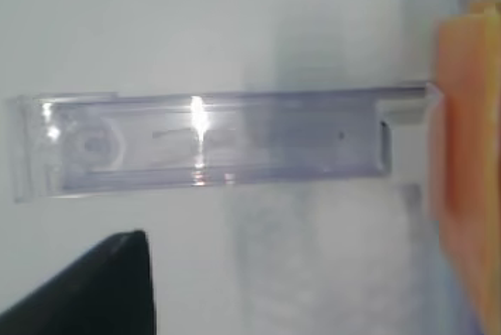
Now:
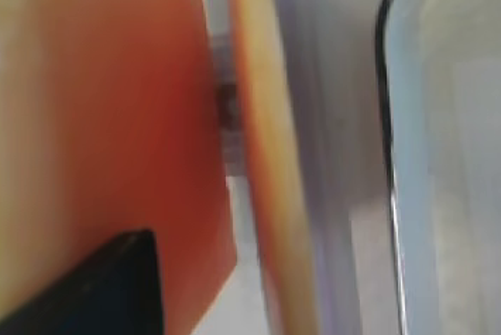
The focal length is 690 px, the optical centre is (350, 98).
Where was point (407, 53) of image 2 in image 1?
out of view
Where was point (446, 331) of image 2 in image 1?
out of view
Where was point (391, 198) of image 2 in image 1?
out of view
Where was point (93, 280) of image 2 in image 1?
on the gripper
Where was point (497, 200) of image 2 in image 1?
out of view
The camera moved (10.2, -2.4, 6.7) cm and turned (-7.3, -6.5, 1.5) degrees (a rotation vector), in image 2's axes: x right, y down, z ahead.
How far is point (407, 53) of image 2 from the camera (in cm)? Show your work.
Same point in image 1: out of view, so can't triangulate
Depth by eye: about 18.6 cm
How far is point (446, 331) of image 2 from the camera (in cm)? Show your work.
Same point in image 1: out of view, so can't triangulate
Depth by eye: about 20.4 cm
